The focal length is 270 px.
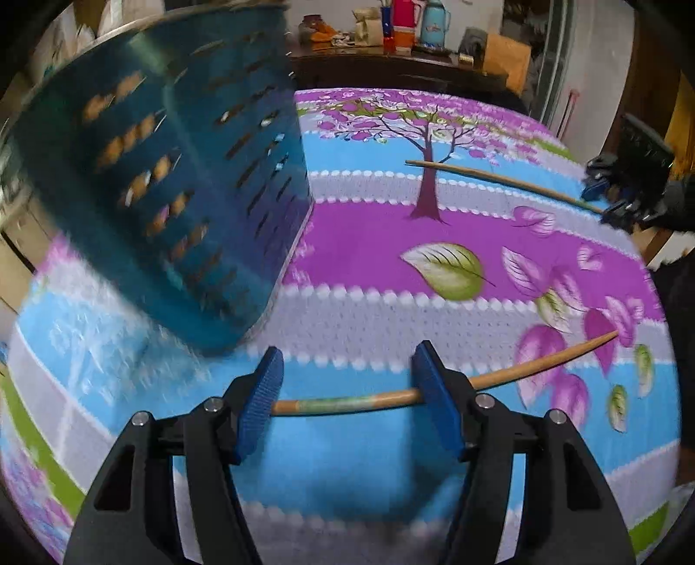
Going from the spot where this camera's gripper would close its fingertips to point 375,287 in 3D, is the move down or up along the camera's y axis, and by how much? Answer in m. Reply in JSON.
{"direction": "up", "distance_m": 0.035}

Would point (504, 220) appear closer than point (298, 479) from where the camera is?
No

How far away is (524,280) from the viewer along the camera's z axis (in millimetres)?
128

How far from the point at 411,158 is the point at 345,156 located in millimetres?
53

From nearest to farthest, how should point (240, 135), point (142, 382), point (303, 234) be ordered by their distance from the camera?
point (240, 135)
point (142, 382)
point (303, 234)

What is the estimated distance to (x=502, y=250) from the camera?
140 mm

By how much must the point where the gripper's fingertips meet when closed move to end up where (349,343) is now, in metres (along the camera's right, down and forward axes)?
(0.001, -0.011, -0.018)

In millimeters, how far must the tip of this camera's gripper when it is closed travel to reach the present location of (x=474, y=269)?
81

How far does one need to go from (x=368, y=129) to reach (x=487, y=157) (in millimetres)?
119

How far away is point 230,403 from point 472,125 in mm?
344

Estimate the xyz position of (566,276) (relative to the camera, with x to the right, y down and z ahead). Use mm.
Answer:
(140, -7, 129)

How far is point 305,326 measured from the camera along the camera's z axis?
0.385ft

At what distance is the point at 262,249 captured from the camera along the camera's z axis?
11.0 cm

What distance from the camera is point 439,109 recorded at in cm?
27.8

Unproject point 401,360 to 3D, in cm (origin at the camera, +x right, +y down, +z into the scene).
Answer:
(2.2, 3.1, 10.7)

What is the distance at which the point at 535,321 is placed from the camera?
114 millimetres

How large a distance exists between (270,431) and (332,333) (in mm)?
50

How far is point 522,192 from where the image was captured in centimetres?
17.6

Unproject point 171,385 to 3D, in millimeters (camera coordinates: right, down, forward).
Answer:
(-84, 46, 99)

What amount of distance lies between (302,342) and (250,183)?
6.9 cm

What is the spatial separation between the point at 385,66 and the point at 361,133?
70.6 centimetres

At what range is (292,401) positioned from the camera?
9.8 centimetres

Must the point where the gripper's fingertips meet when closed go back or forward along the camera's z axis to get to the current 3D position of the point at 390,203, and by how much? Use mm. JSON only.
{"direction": "forward", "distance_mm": 32}

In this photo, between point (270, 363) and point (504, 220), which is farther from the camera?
point (504, 220)

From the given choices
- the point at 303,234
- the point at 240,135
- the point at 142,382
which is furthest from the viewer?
the point at 303,234

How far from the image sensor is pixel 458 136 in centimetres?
22.8

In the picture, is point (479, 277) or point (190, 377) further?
point (479, 277)
